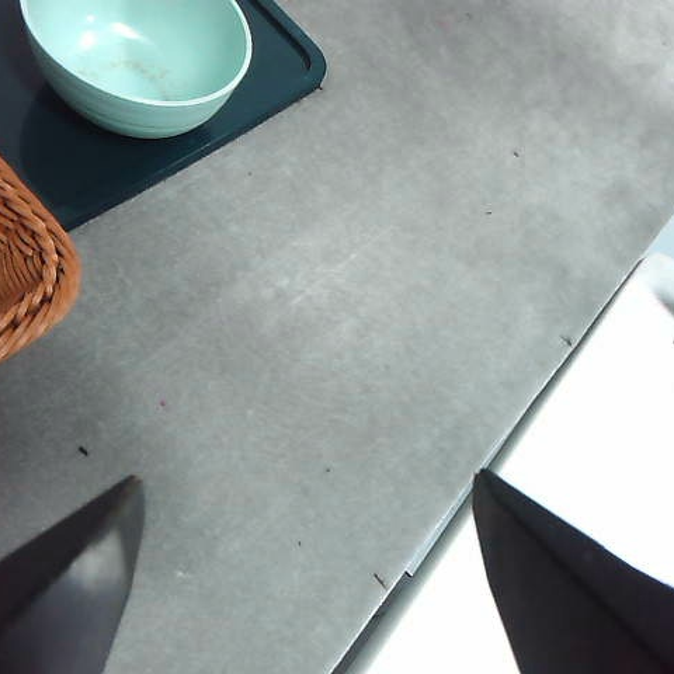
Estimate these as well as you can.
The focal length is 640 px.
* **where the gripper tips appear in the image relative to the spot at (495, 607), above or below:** above
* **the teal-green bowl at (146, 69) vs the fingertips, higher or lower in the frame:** higher
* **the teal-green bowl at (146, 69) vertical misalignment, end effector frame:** up by 8.8 centimetres
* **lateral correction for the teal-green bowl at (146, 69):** left
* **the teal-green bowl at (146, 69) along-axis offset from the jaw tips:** 32.8 centimetres
